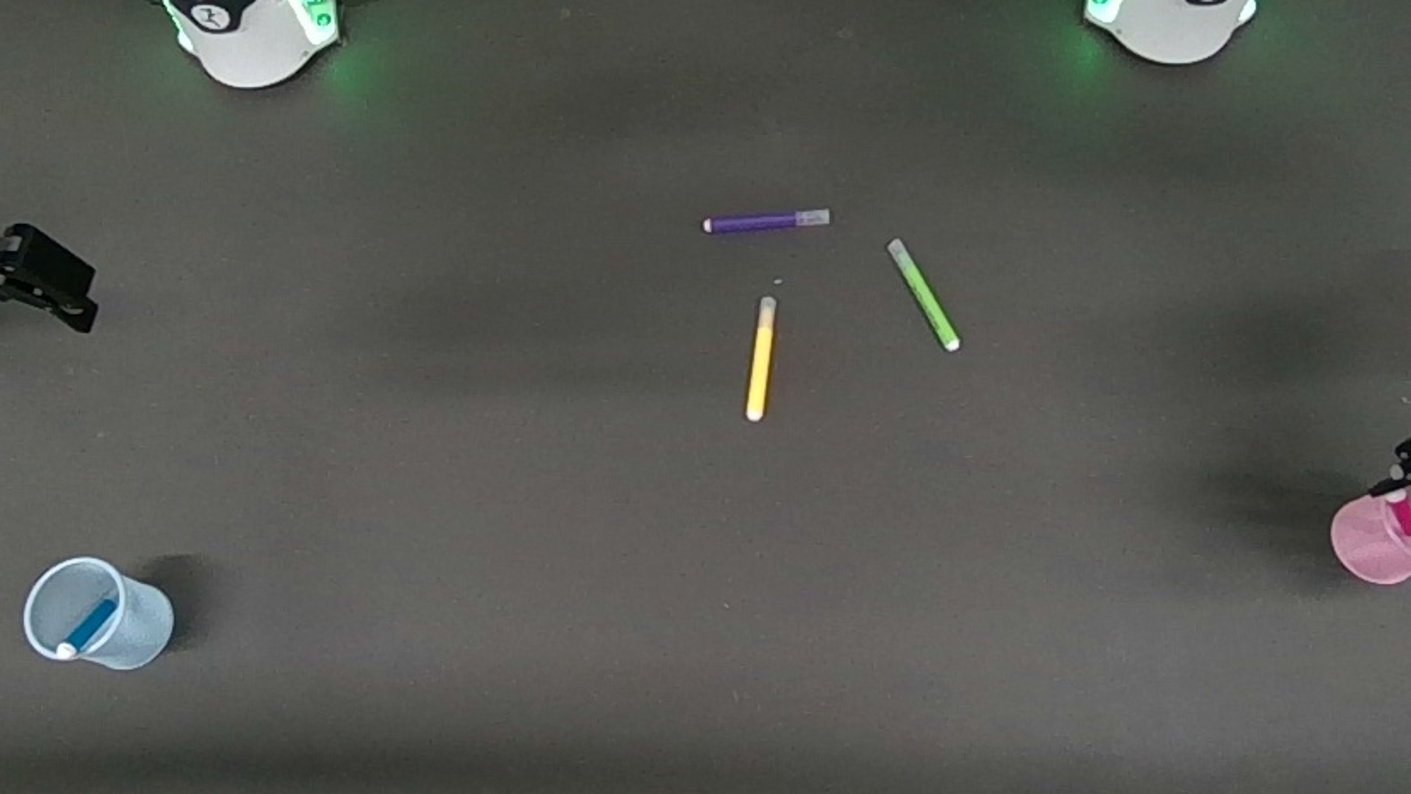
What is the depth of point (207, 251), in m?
1.196
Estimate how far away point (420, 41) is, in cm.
128.0
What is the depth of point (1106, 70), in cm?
122.4
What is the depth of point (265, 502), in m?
1.088
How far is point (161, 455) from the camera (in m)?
1.117
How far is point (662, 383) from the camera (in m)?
1.123
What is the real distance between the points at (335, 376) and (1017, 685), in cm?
72.9
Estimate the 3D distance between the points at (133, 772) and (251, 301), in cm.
47.4
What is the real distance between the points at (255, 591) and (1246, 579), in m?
0.928
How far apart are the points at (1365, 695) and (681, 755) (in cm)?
60.9
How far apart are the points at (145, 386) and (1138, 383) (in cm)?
100.4
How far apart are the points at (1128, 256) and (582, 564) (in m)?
0.638
